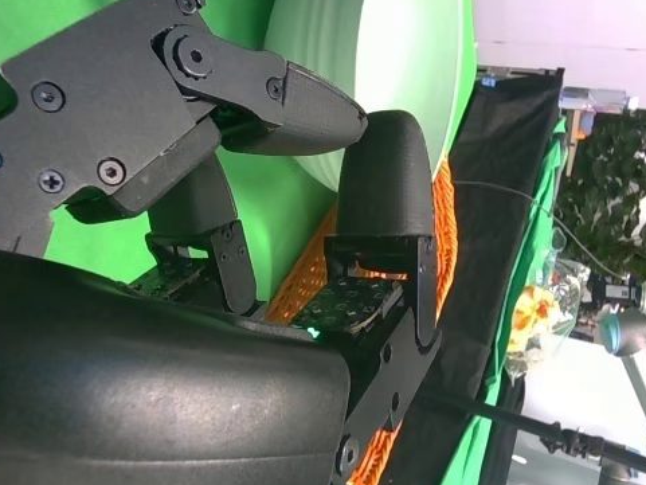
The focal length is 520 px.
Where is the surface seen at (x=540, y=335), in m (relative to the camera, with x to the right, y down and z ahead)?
(0.436, 0.186, 1.015)

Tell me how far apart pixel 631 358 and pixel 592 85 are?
1.629 metres

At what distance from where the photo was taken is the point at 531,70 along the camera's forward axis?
1.253 metres

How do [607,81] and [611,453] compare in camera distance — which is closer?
[611,453]

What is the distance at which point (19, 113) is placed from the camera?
8.6 centimetres

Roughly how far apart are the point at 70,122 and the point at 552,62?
2.882 m

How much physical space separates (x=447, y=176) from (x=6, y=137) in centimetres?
43.2

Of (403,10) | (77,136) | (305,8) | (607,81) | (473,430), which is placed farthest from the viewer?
(607,81)

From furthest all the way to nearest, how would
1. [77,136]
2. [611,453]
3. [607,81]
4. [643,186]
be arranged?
[643,186]
[607,81]
[611,453]
[77,136]

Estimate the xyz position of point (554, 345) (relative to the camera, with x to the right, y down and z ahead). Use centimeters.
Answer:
(47.1, 21.1, 103.2)

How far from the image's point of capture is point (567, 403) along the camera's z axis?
175.2cm

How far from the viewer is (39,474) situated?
0.220 feet

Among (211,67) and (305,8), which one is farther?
(305,8)

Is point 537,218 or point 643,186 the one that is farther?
point 643,186

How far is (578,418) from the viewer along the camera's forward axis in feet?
5.643

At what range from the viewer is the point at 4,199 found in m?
0.084

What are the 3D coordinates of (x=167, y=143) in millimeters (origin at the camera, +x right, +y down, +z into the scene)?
(-31, -20, 105)

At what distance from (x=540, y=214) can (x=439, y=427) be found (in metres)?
0.512

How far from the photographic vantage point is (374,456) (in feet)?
1.507

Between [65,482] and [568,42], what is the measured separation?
283.5cm

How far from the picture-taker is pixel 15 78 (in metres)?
0.087

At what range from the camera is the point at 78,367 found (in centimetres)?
7.1

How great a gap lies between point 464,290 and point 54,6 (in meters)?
0.922
